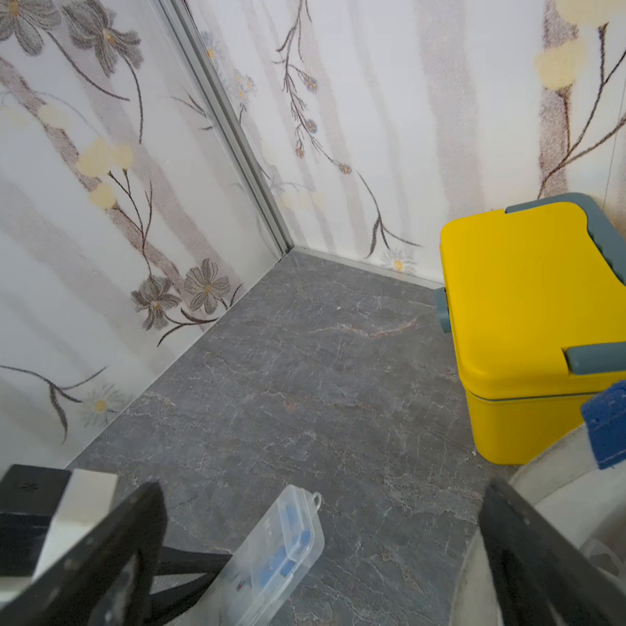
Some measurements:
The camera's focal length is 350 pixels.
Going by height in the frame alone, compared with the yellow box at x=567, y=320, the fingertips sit lower.
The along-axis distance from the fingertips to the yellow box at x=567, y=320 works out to 19 cm.
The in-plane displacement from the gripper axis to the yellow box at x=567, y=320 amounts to 20 cm right and 5 cm down.
